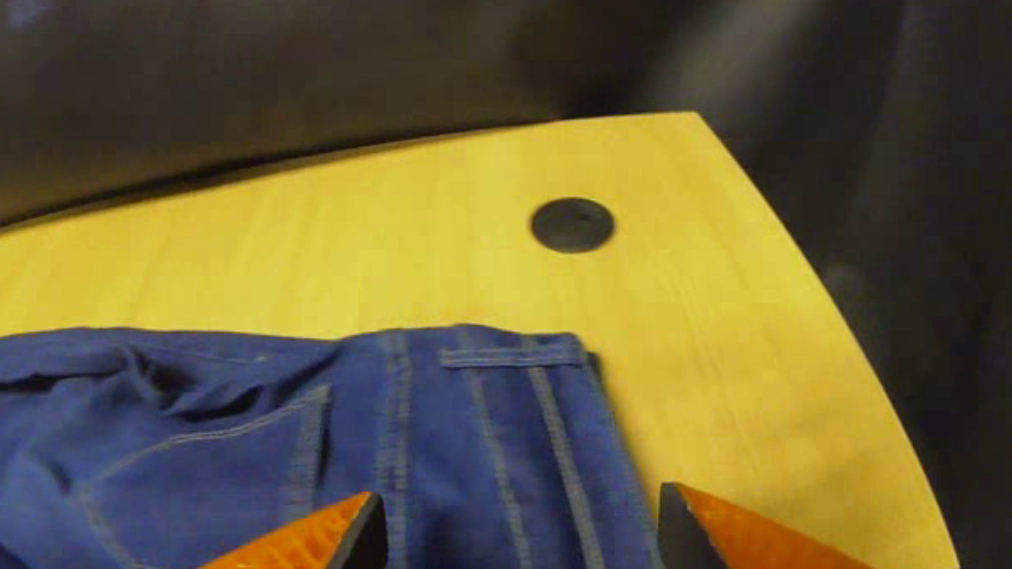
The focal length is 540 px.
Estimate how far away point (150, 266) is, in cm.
34.3
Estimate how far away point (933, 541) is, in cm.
16.5
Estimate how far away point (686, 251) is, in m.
0.316
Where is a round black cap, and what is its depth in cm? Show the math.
Pixel: (571, 224)
Edge pixels: (531, 225), (615, 225)
Size in the image = 615 - 531 = 84 px
Real size ~ 5.3 cm
Distance from the camera = focal length * real size / size in the image = 540 * 5.3 / 84 = 34.1 cm
